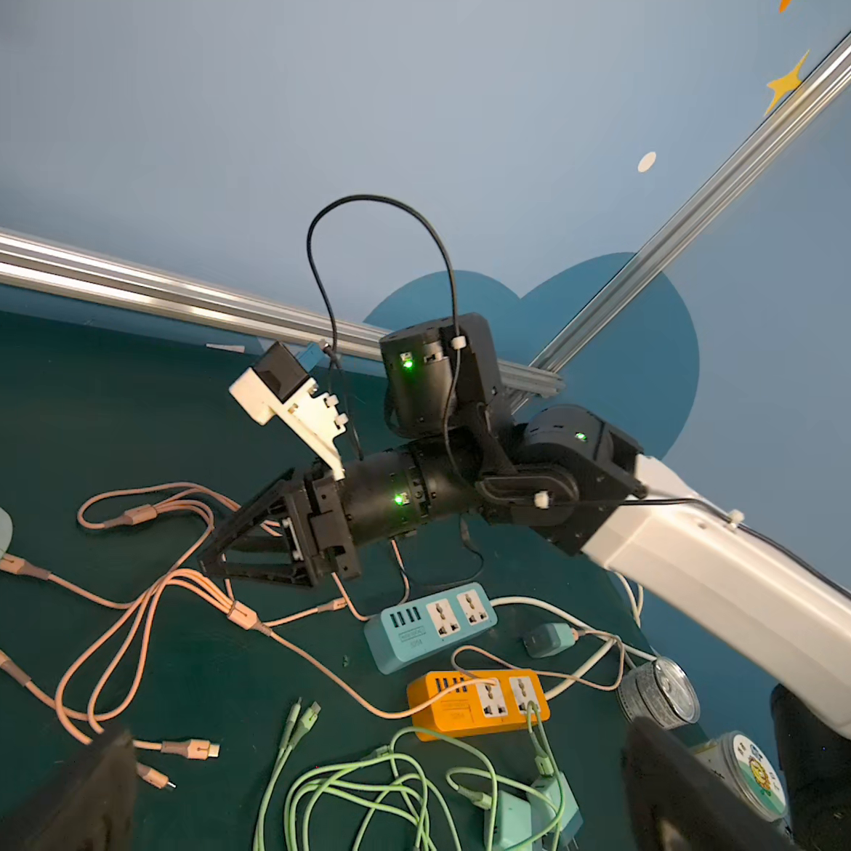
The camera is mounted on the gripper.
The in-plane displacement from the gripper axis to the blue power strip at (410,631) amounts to 2.9 cm to the right and 25.8 cm down.
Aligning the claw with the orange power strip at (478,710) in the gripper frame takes 9.1 cm to the right and 31.3 cm down.
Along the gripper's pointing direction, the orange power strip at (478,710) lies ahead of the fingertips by 23.8 cm.
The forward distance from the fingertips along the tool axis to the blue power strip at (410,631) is 27.3 cm.
